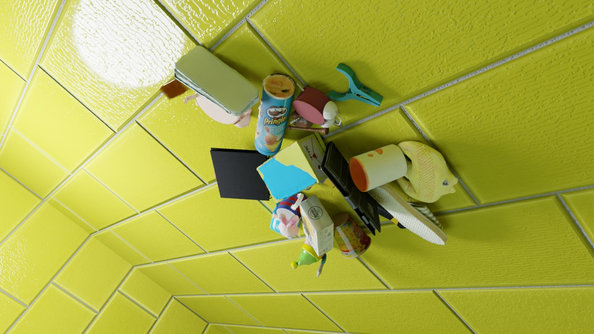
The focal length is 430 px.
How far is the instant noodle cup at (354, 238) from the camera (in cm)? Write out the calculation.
Endpoints: (333, 217), (364, 252)
Actual size ≈ 14.0 cm
Size in the image = sqrt((364 - 333)^2 + (252 - 217)^2) = 47 px
Distance from the camera = focal length * actual size / size in the image = 430 * 14.0 / 47 = 128.1 cm
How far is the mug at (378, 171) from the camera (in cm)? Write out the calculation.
Endpoints: (351, 178), (405, 156)
Actual size ≈ 13.1 cm
Size in the image = sqrt((405 - 351)^2 + (178 - 156)^2) = 58 px
Distance from the camera = focal length * actual size / size in the image = 430 * 13.1 / 58 = 97.1 cm
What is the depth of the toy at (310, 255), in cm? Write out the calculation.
Endpoints: (308, 240), (292, 268)
Actual size ≈ 10.6 cm
Size in the image = sqrt((308 - 292)^2 + (268 - 240)^2) = 32 px
Distance from the camera = focal length * actual size / size in the image = 430 * 10.6 / 32 = 142.4 cm
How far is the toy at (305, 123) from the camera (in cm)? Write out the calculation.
Endpoints: (287, 126), (328, 132)
Actual size ≈ 10.1 cm
Size in the image = sqrt((328 - 287)^2 + (132 - 126)^2) = 41 px
Distance from the camera = focal length * actual size / size in the image = 430 * 10.1 / 41 = 105.9 cm
